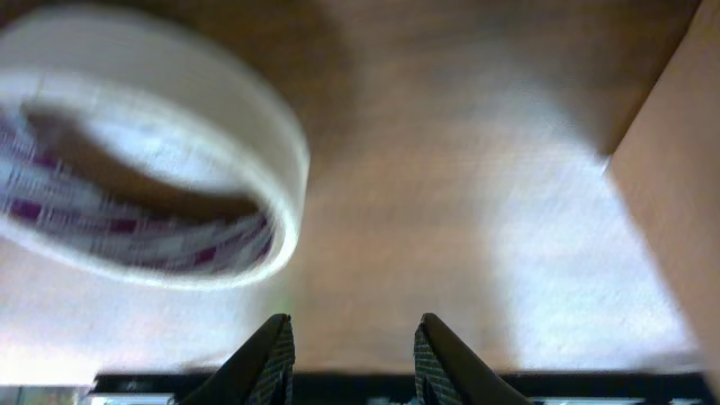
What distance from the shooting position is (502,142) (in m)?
0.109

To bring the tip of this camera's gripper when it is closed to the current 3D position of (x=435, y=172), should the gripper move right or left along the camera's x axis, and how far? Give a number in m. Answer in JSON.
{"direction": "right", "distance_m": 0.026}

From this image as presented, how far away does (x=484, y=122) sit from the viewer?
0.103m

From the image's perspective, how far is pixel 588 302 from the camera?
0.201 metres

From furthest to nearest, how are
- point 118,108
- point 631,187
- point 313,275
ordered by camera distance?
point 313,275
point 631,187
point 118,108

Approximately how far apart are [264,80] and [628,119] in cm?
10.0

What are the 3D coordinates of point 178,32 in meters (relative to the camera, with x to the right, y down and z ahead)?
(-0.043, -0.040, 0.085)

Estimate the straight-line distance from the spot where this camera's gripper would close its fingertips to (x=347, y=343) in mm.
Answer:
199

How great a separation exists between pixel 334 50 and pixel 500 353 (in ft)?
0.924

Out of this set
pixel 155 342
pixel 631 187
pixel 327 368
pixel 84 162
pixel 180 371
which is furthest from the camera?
pixel 180 371

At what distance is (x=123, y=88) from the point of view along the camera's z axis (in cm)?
7.1

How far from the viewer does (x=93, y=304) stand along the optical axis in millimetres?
233

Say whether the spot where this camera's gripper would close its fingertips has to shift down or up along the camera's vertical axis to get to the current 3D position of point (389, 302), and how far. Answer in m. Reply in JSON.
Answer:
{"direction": "down", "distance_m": 0.023}

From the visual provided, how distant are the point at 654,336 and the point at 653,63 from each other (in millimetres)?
236

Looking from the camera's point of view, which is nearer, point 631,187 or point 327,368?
point 631,187

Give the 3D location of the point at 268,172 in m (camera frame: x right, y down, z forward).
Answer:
(-0.022, -0.007, 0.087)

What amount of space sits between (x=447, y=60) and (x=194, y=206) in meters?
0.105

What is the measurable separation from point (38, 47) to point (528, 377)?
1.311ft

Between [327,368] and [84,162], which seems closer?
[84,162]

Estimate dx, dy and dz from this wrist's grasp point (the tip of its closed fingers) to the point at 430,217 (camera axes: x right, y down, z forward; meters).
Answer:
(0.028, -0.028, 0.048)

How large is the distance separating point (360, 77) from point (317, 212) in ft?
0.204

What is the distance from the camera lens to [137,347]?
0.315 metres

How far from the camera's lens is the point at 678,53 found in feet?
0.273

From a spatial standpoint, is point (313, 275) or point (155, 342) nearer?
point (313, 275)

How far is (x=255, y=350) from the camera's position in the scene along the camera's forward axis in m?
0.072

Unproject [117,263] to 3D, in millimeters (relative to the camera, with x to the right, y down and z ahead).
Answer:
(-85, 21, 127)

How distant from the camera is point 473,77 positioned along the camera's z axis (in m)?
0.092
